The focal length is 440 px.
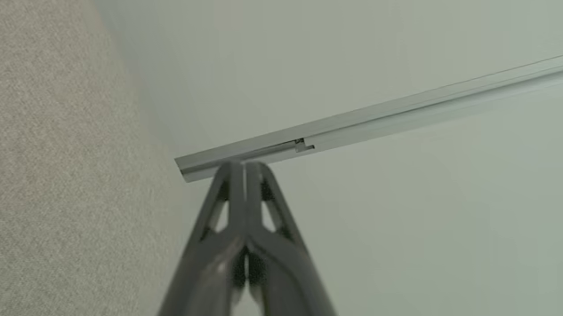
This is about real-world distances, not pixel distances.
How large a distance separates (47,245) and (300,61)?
1.851ft

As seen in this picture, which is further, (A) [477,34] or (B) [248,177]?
(A) [477,34]

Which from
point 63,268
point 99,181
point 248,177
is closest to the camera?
point 248,177

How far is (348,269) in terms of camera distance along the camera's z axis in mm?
991

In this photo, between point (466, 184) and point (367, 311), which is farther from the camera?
point (367, 311)

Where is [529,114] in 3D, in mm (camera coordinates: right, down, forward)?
(445, -78, 807)

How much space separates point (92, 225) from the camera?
268 millimetres

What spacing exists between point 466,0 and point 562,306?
81.5 cm

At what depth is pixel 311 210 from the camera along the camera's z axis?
904 millimetres

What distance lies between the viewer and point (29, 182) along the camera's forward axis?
0.22 m

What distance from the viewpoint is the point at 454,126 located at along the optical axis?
0.81 metres

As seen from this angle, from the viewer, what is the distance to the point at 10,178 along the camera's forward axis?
0.691 feet

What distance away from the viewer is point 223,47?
70.7 centimetres

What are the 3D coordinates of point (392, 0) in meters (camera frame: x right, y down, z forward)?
(0.172, -0.245, 0.680)

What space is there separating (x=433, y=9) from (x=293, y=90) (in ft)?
0.84

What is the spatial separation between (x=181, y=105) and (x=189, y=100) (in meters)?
0.02

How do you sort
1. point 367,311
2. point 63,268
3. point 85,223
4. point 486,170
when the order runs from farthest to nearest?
point 367,311
point 486,170
point 85,223
point 63,268

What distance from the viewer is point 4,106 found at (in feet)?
0.72

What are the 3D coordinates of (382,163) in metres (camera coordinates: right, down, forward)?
(0.190, 0.010, 0.850)

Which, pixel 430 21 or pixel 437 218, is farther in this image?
pixel 437 218

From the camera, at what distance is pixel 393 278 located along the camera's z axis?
39.79 inches

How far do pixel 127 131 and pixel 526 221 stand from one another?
2.862 feet

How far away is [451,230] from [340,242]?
23.2 centimetres
